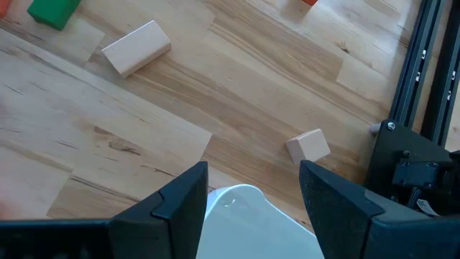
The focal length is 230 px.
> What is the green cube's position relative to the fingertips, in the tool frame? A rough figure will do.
19 centimeters left, 8 centimeters up, 15 centimeters forward
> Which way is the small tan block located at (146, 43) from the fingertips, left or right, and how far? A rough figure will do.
10 centimeters left
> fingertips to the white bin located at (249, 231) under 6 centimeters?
no
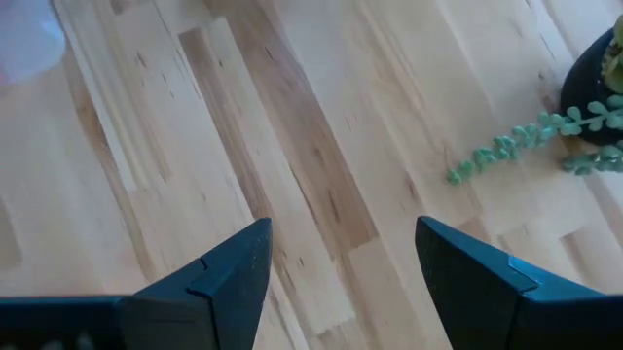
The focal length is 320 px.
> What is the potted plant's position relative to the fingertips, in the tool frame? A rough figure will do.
19 centimeters right, 1 centimeter up, 14 centimeters forward
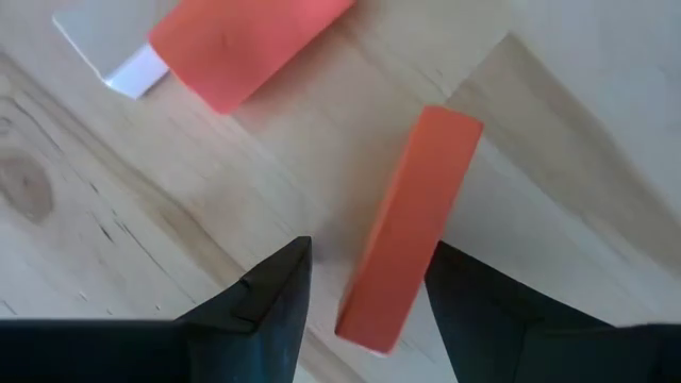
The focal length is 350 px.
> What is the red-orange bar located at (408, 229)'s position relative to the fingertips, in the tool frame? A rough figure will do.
1 centimeter right, 2 centimeters up, 2 centimeters back
